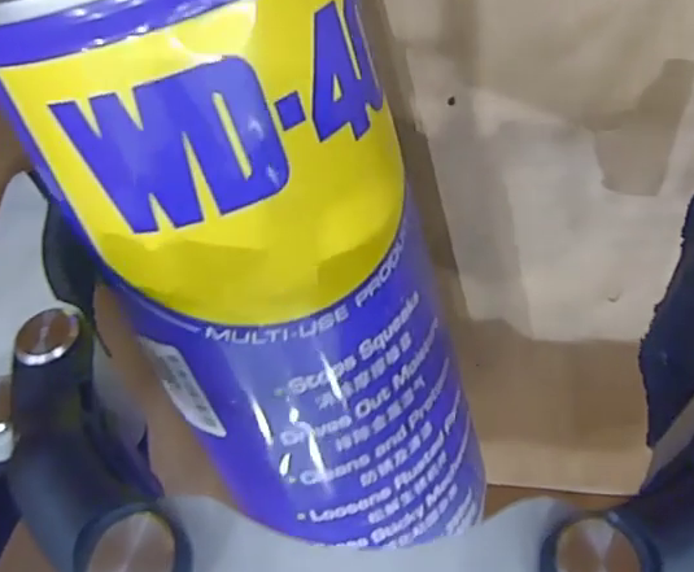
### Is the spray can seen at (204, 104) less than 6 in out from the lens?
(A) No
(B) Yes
B

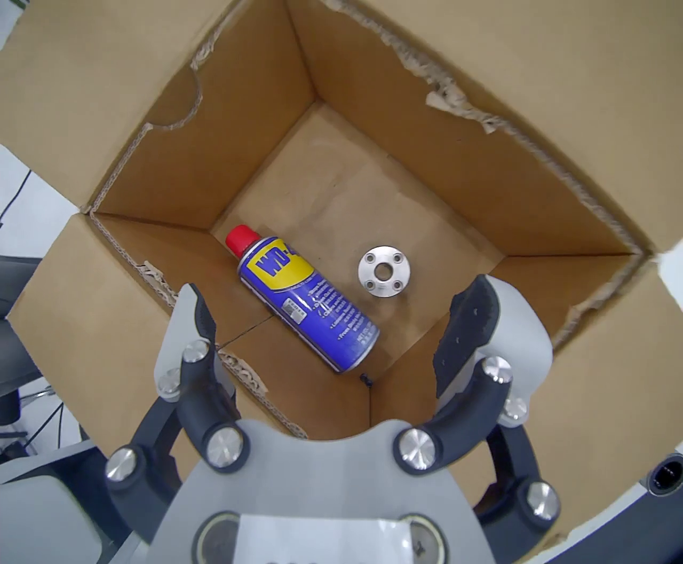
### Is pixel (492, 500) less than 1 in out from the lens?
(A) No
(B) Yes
A

